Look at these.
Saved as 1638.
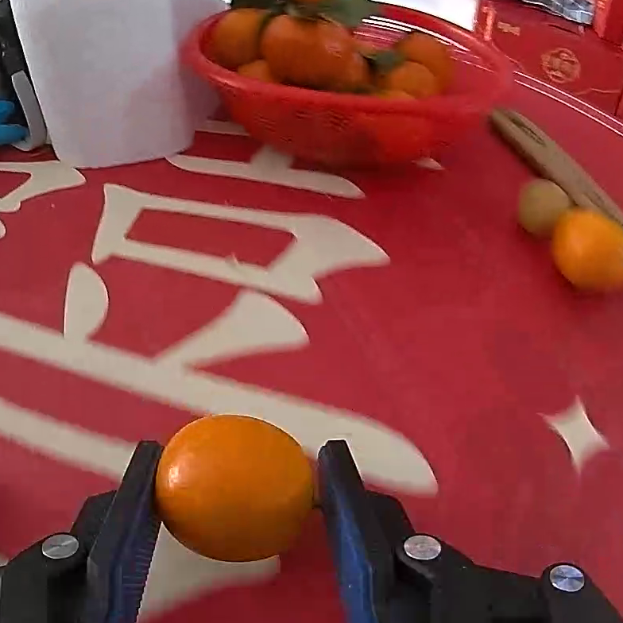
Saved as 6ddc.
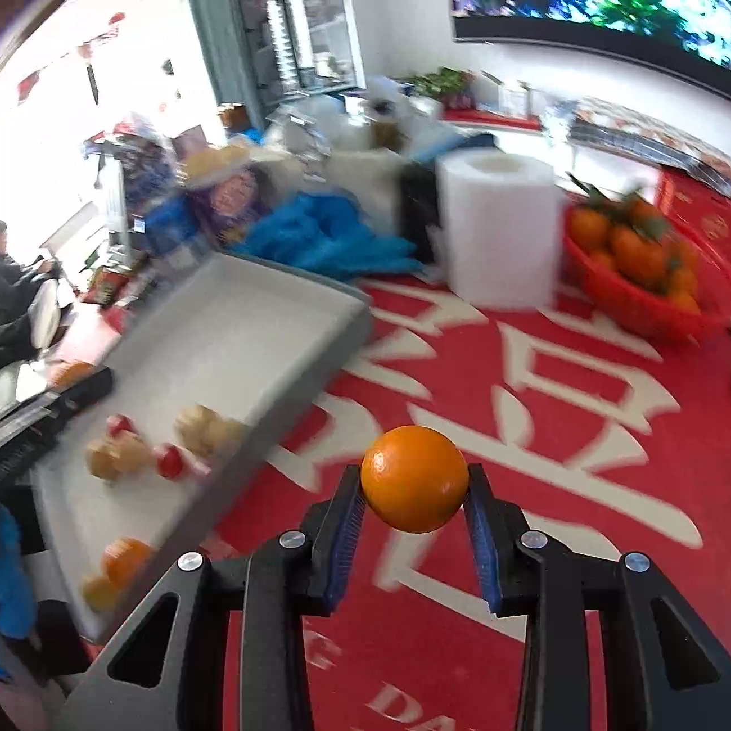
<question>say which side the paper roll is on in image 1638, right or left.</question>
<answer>left</answer>
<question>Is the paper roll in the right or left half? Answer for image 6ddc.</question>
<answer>right</answer>
